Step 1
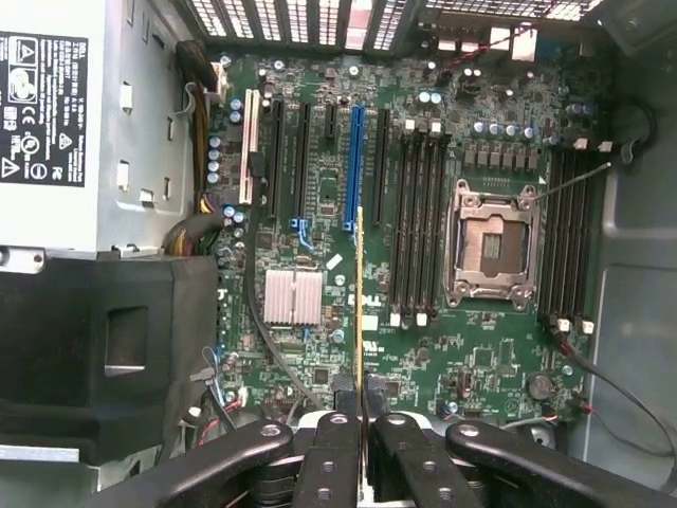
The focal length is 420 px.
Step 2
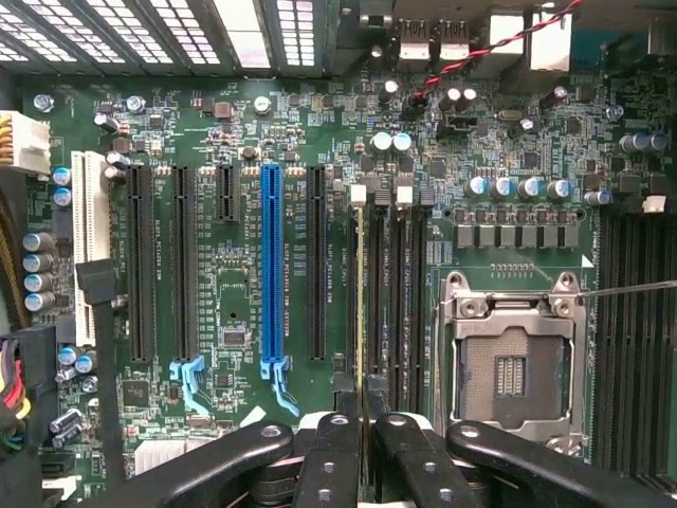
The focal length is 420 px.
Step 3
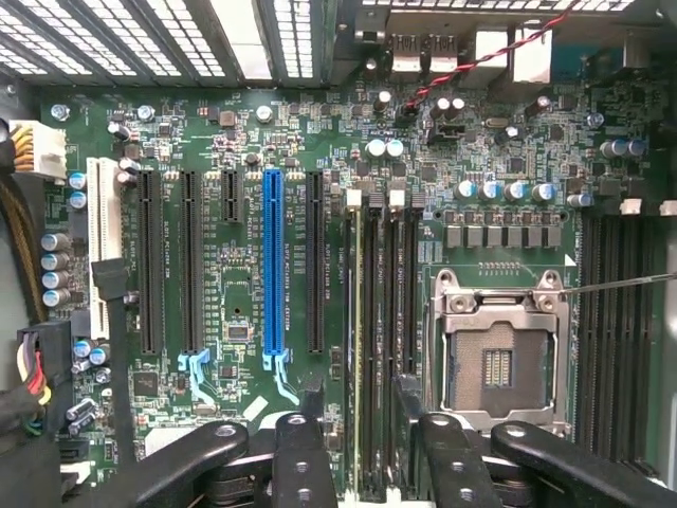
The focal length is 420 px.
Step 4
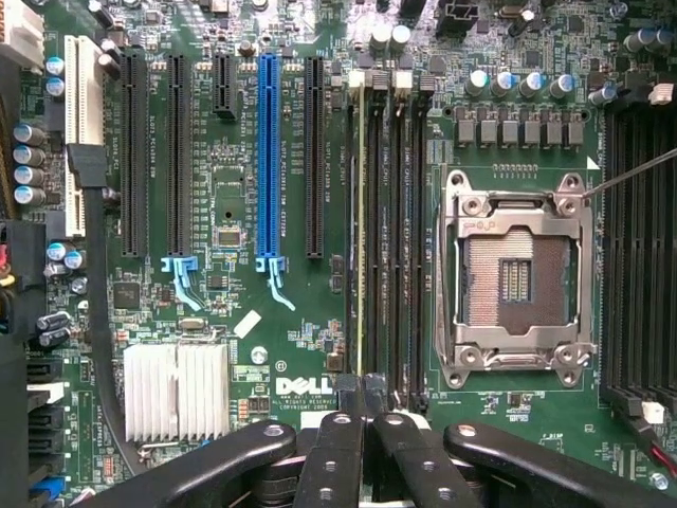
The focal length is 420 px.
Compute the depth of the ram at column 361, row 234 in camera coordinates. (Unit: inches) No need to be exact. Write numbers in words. eight inches
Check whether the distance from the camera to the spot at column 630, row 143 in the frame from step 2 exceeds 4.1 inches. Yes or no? yes
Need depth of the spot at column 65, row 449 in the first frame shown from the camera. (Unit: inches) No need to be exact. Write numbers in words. eight inches
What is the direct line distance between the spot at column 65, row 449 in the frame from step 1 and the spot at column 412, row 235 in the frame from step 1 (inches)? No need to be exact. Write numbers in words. ten inches
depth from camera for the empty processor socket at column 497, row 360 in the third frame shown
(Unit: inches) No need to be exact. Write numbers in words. nine inches
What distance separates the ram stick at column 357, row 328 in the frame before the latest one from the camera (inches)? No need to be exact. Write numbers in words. eight inches
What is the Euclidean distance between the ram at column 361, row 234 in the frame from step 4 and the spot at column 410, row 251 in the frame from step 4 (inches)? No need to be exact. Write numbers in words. one inch
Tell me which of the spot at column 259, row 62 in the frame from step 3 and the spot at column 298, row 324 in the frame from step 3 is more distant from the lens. the spot at column 298, row 324 in the frame from step 3
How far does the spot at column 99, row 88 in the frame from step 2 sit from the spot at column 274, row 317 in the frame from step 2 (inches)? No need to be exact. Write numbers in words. five inches
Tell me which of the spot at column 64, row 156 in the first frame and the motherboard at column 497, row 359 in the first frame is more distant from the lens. the motherboard at column 497, row 359 in the first frame
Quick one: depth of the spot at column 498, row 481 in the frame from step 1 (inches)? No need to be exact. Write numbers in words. four inches
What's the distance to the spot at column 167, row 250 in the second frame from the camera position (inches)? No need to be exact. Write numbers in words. eight inches
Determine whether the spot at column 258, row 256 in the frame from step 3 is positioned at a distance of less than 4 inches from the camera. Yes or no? no
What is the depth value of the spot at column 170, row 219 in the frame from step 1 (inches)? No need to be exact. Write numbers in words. eleven inches
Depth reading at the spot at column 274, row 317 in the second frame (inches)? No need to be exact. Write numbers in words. eight inches
